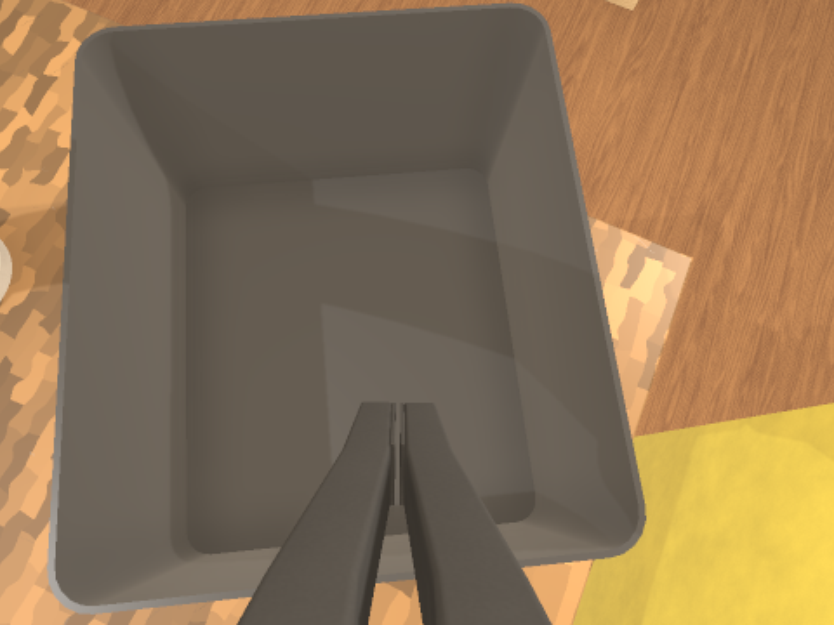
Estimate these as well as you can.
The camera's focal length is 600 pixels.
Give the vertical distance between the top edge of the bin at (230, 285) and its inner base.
19 centimeters.

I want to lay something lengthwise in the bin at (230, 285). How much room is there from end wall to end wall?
30 centimeters.

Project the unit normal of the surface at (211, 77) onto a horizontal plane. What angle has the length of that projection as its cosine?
0°.

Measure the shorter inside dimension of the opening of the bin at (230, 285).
27 centimeters.

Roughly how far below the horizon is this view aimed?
74°.

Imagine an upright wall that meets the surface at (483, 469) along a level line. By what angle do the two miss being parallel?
90°.

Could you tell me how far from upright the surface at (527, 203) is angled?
0°.

